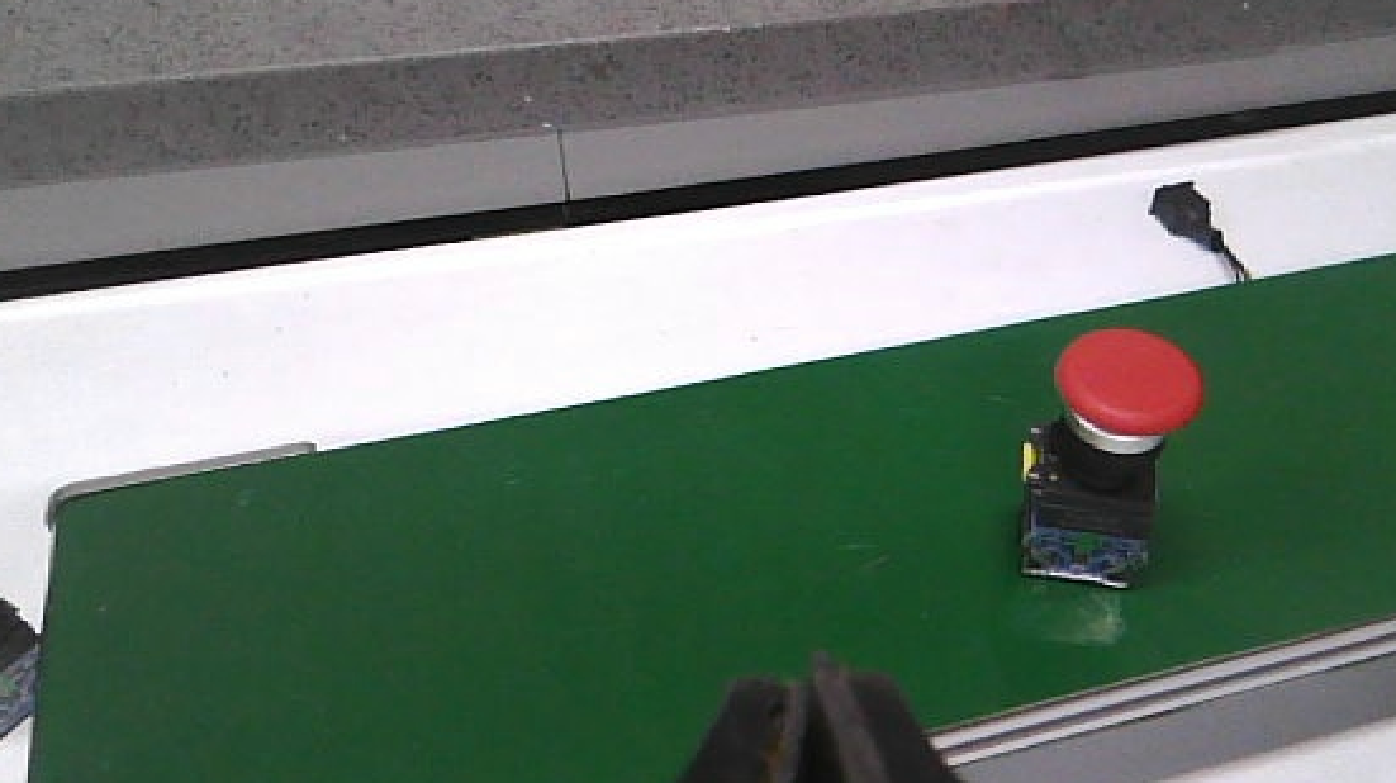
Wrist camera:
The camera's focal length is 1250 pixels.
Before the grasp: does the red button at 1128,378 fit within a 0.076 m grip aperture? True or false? True.
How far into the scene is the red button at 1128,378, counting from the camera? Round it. ~0.34 m.
